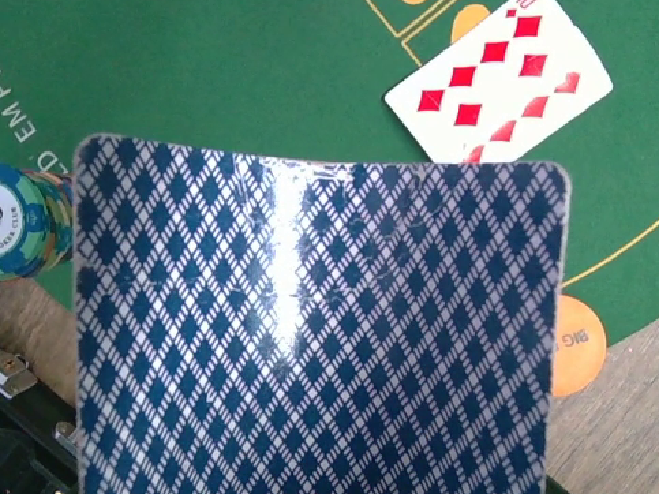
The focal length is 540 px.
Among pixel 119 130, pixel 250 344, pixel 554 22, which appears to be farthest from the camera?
pixel 119 130

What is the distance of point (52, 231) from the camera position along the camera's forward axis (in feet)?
0.626

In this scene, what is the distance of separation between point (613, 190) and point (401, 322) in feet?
0.735

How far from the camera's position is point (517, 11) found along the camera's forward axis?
0.239 meters

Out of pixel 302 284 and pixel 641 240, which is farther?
pixel 641 240

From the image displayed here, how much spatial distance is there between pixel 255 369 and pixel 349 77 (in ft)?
0.687

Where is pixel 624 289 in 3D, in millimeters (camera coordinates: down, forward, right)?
(20, 251, 136)

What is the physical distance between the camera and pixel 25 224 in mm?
179

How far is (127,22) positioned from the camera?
0.826 ft

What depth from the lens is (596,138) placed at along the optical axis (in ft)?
0.804

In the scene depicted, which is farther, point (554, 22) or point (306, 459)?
point (554, 22)

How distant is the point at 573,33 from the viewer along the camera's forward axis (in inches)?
9.32

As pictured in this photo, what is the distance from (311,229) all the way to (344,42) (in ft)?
0.681

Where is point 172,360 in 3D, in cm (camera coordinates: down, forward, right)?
(1.3, 5.9, -1.8)

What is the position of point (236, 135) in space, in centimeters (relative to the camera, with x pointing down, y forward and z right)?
(-5.3, 25.4, -4.5)

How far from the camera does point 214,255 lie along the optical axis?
0.196 ft

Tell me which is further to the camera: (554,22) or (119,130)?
(119,130)

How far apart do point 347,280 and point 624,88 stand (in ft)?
0.771

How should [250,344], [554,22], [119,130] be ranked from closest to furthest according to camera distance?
1. [250,344]
2. [554,22]
3. [119,130]

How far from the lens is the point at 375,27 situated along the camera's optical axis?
0.246m

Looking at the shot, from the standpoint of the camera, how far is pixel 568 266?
0.251m

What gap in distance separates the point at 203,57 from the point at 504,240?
0.743ft

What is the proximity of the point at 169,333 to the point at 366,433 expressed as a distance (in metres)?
0.026
